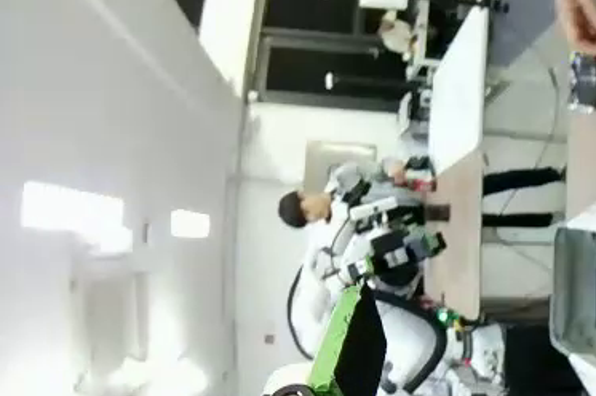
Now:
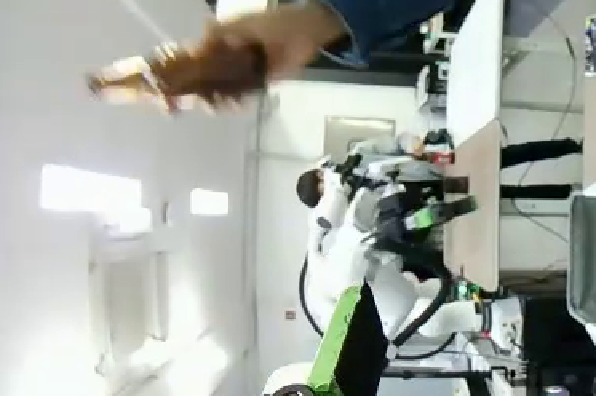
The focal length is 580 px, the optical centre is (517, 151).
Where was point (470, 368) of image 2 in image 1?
[450, 395]
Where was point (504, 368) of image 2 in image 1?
[484, 395]
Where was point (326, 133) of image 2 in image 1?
[307, 157]
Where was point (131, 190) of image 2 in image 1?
[114, 210]
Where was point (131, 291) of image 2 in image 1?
[111, 311]
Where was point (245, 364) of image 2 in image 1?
[224, 386]
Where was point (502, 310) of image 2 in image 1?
[483, 338]
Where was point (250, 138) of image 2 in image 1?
[231, 160]
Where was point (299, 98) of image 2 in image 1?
[281, 121]
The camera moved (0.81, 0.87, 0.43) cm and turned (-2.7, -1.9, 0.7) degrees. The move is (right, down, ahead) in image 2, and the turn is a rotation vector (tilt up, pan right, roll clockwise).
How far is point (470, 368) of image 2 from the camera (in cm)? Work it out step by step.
Match in image 1: (450, 395)
Lens distortion: too large to triangulate
Estimated depth ≈ 205.7 cm
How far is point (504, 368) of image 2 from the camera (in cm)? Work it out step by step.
Match in image 1: (484, 395)
Lens distortion: too large to triangulate
Estimated depth ≈ 193.7 cm
